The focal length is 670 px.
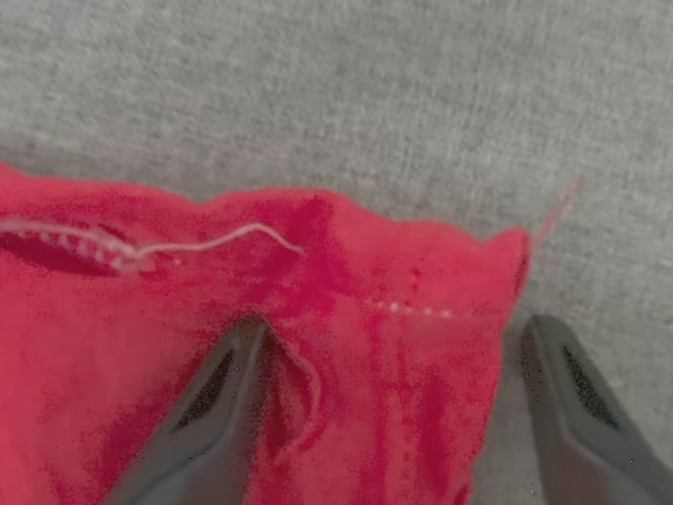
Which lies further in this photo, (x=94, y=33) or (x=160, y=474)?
(x=94, y=33)

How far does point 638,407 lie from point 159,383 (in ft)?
0.28

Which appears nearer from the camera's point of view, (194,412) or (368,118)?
(194,412)

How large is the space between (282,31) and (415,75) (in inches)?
1.03

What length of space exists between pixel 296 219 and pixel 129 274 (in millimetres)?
28

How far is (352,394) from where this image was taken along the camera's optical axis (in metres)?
0.11

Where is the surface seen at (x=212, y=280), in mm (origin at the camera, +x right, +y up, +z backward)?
(-20, -5, -109)

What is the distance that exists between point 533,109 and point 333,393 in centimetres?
6.5

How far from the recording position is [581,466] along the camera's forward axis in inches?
3.11

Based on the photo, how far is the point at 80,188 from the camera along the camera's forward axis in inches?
4.23

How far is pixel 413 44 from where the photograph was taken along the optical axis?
0.12 m

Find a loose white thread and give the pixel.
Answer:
[178, 247]

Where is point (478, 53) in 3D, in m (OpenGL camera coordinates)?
(0.027, 0.038, -0.125)

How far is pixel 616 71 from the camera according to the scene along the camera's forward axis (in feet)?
0.42

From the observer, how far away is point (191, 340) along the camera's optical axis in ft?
0.35

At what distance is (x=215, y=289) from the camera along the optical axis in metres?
0.11

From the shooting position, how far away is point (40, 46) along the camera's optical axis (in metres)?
0.12
